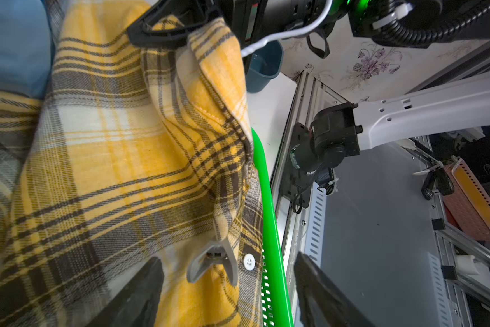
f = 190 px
How far apart sideways are the gripper tips and the white button at pixel (x=249, y=261), and in what direction? I need it in centimeters. Answer in JSON. Use signs: + is right.

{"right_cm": 1.7}

What is the depth gap between the gripper fingertips and the white button at pixel (x=249, y=261), along the approach direction only? I need it in centimeters. Answer in JSON.

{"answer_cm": 5.2}

